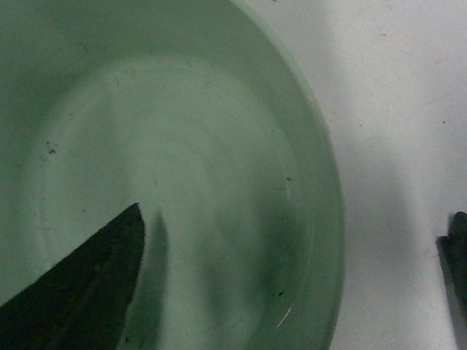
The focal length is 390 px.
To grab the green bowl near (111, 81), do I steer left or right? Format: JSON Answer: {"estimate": "left"}
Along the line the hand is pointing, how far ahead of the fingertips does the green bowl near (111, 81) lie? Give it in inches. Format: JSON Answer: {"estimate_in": 1.7}
